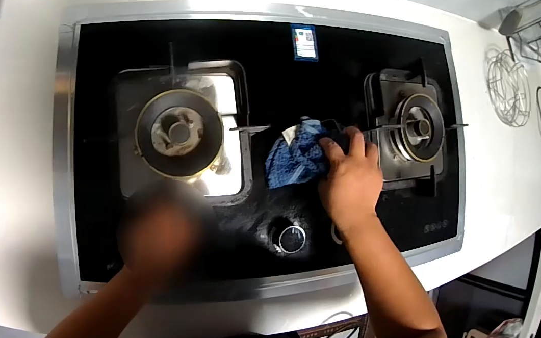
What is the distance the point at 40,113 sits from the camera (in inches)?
14.75

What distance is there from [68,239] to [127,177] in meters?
0.136

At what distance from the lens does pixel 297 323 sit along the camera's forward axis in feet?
1.630

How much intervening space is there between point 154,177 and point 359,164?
27.3cm

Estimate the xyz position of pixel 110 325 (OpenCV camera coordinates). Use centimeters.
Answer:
(-18.2, 20.3, 31.9)

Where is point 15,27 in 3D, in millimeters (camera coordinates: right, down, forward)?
(-412, -233, 352)

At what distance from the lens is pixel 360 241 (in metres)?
0.381

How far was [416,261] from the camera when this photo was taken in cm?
59.8

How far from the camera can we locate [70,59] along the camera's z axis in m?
0.385

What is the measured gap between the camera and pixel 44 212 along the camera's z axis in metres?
0.372

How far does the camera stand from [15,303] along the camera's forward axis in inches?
14.02

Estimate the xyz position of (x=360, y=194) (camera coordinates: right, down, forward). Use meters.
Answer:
(0.116, 0.034, 0.391)

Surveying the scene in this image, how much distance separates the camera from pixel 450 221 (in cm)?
59.3

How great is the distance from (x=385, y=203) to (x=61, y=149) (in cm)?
54.2

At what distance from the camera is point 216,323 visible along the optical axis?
1.592 ft
